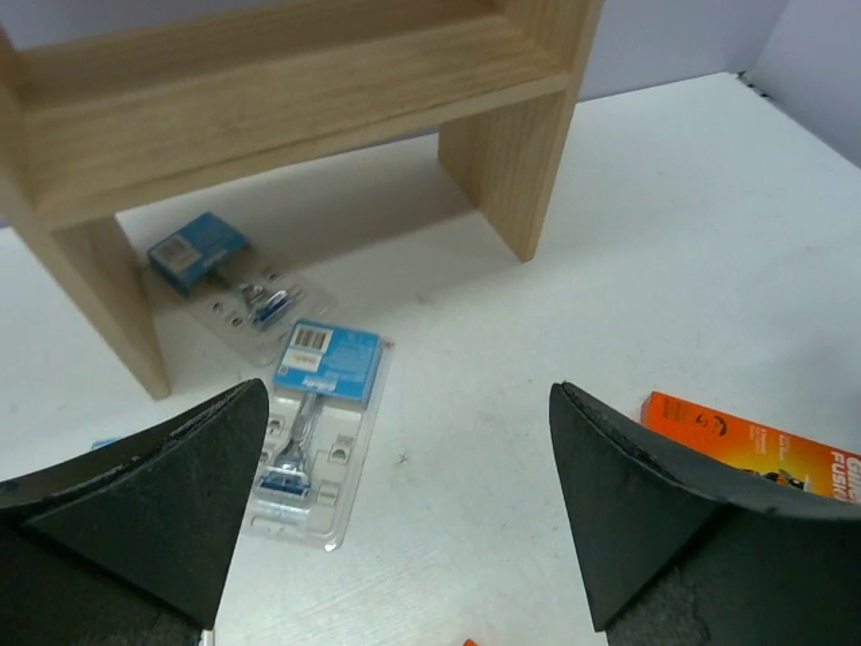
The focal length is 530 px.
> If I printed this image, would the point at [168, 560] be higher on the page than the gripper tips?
no
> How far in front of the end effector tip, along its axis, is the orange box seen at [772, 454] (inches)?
4.4
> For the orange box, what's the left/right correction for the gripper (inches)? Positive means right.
11.1
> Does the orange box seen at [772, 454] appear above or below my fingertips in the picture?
below
